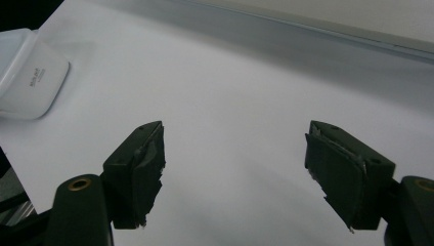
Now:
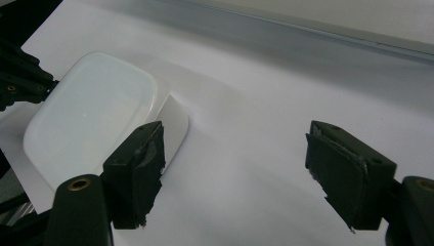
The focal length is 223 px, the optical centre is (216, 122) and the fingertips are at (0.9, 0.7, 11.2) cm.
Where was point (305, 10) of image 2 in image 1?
[315, 10]
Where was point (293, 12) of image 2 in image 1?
[302, 12]
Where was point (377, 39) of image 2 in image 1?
[395, 41]
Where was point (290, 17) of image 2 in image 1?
[299, 17]
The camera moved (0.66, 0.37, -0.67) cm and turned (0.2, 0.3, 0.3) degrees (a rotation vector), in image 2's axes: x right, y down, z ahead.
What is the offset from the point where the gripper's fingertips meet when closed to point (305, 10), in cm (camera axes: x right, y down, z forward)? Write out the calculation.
Same point in image 1: (315, 10)
Lens distortion: small
With the camera's turn undone = (315, 10) rotated by (-0.2, -0.3, -0.3) degrees = (313, 11)
Parallax in x = 313 - 305 = 8 px, too small to triangulate
Estimated depth ≈ 20.6 cm
Right of the camera = (x - centre x) · depth / focal length = (305 - 216) · 20.6 / 223 = 8.2 cm
Down from the camera = (y - centre y) · depth / focal length = (10 - 122) · 20.6 / 223 = -10.3 cm
Offset = (right, down, depth) - fingertips = (8.2, -10.3, 20.6) - (0.9, 0.7, 11.2) = (7.3, -11.0, 9.4) cm
If I closed now, would that point be between the fingertips? no
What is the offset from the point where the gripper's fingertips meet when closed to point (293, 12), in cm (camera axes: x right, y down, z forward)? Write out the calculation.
Same point in image 1: (302, 12)
Lens distortion: small
With the camera's turn undone = (302, 12) rotated by (-0.2, -0.3, -0.3) degrees = (300, 13)
Parallax in x = 300 - 293 = 7 px, too small to triangulate
Estimated depth ≈ 21.0 cm
Right of the camera = (x - centre x) · depth / focal length = (293 - 216) · 21.0 / 223 = 7.3 cm
Down from the camera = (y - centre y) · depth / focal length = (12 - 122) · 21.0 / 223 = -10.4 cm
Offset = (right, down, depth) - fingertips = (7.3, -10.4, 21.0) - (0.9, 0.7, 11.2) = (6.4, -11.1, 9.8) cm
If I closed now, would that point be between the fingertips? no
